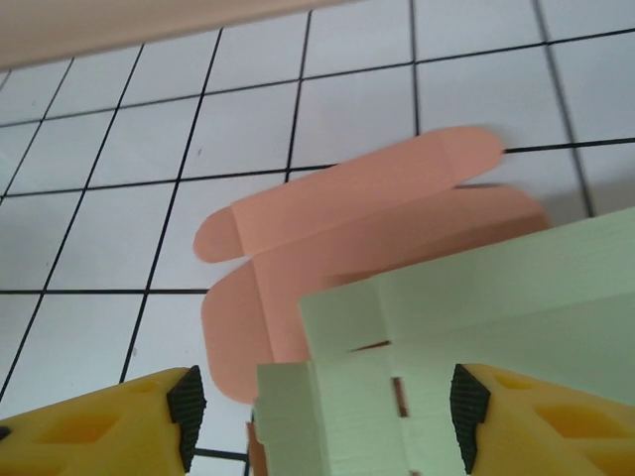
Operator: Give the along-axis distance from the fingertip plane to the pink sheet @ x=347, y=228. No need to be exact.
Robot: 0.18 metres.
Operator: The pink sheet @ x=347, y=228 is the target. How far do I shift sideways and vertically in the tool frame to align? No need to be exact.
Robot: 0.02 metres right and 0.04 metres down.
